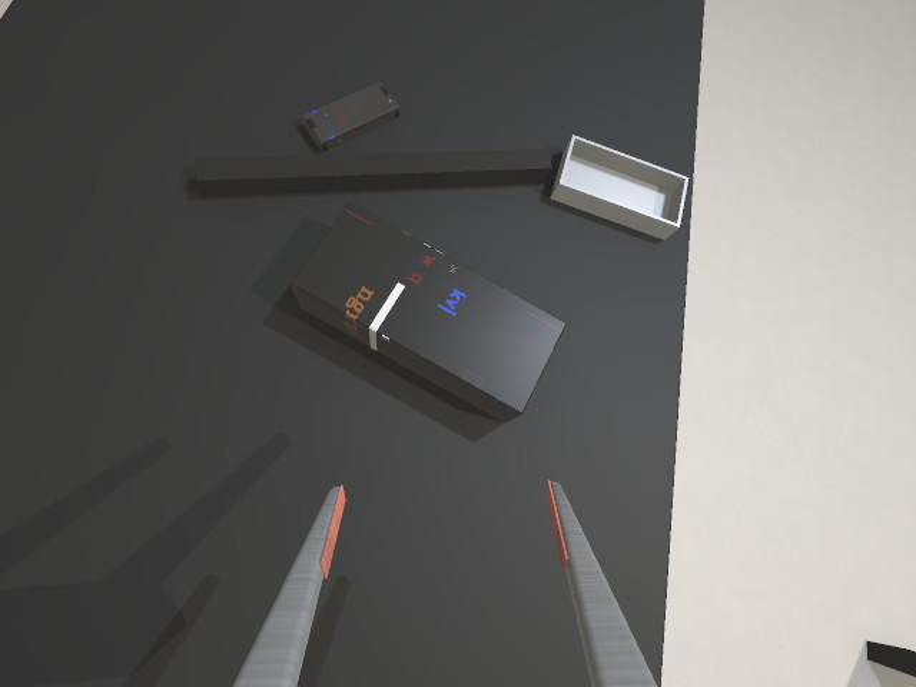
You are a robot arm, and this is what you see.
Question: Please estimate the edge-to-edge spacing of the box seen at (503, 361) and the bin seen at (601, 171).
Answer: 4.0 in

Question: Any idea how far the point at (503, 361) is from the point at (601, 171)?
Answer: 7.3 in

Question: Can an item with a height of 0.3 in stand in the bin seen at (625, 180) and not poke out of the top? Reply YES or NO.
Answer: YES

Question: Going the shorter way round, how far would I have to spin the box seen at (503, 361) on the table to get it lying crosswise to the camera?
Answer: 28 degrees

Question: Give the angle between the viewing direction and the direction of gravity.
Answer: 18 degrees

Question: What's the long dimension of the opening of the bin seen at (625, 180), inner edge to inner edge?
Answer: 3.4 in

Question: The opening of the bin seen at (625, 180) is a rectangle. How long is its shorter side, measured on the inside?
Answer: 1.5 in

